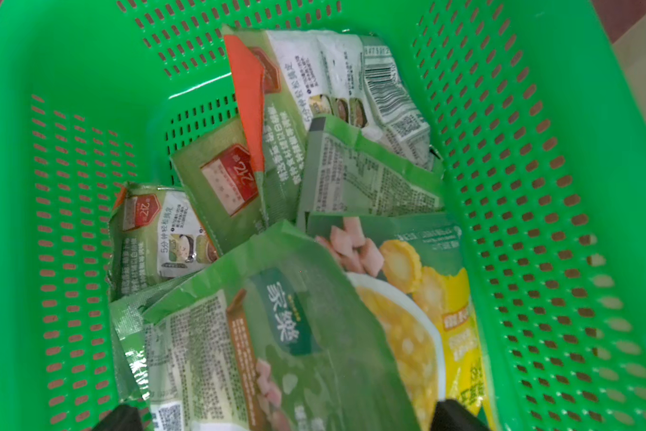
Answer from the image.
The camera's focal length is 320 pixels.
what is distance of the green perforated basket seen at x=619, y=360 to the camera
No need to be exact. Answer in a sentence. In camera coordinates, the green perforated basket seen at x=619, y=360 has a depth of 5 inches.
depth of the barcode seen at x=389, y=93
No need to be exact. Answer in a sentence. In camera coordinates, the barcode seen at x=389, y=93 has a depth of 8 inches.
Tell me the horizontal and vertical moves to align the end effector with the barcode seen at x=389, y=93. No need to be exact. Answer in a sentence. To face the barcode seen at x=389, y=93 head-on, the hand should translate 2 inches to the right and 3 inches up.
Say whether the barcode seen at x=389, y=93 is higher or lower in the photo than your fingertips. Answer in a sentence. In the photo, the barcode seen at x=389, y=93 appears higher than the fingertips.
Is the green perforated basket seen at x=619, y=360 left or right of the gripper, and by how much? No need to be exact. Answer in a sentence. The lateral move that lines the hand up with the green perforated basket seen at x=619, y=360 is 5 inches to the right.
